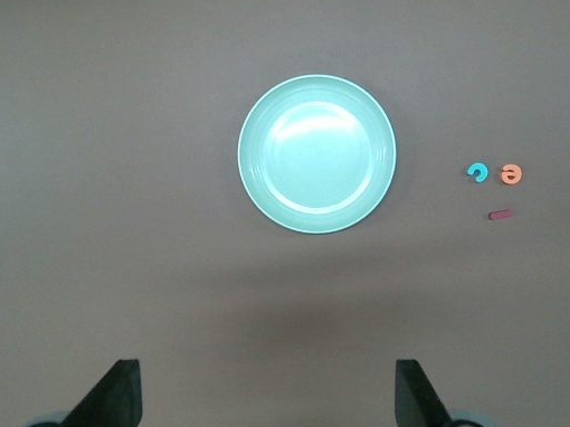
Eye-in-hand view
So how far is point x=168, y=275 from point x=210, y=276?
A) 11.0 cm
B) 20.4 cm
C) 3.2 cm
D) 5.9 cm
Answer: D)
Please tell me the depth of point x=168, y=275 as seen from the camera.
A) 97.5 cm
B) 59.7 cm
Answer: B)
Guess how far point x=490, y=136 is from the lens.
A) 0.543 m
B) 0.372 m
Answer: A)
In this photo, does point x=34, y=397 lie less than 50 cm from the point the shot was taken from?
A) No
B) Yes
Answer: A)
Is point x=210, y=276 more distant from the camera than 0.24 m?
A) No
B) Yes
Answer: B)
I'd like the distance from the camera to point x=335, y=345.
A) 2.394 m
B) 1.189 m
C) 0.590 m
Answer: C)
